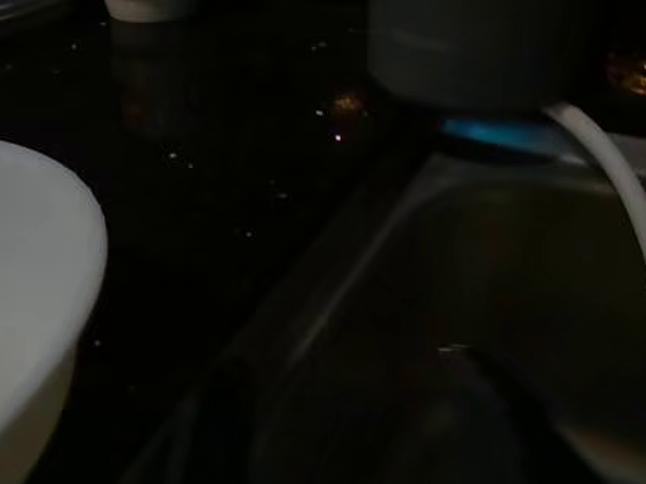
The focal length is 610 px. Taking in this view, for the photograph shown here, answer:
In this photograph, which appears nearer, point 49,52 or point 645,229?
point 645,229

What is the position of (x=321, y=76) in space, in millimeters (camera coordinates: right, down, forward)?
(-1, -90, 336)

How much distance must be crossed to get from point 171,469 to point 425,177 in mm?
252

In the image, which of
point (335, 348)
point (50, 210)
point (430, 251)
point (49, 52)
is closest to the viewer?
point (50, 210)

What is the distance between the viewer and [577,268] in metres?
0.312

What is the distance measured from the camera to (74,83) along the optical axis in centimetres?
33.4

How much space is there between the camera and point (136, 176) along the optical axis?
247 mm

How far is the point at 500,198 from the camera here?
30.8 cm

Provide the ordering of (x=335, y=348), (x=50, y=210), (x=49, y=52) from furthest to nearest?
(x=49, y=52)
(x=335, y=348)
(x=50, y=210)

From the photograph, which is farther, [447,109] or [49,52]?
[49,52]

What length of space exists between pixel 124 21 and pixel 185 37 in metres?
0.060

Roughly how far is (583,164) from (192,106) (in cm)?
19.7

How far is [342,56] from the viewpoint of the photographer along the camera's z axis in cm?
36.0

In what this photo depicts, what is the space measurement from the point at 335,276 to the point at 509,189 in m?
0.119

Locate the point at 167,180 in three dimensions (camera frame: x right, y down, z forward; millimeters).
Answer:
(-63, -25, 245)

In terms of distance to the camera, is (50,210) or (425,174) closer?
(50,210)

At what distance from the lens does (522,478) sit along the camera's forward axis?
75 mm

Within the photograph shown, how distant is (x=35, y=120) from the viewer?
0.969ft

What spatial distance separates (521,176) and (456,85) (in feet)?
0.194

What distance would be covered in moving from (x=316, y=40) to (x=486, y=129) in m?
0.128

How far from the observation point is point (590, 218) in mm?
305

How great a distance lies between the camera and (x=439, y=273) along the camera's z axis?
0.983ft

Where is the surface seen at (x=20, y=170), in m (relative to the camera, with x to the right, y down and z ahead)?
(-0.084, -0.020, 0.167)
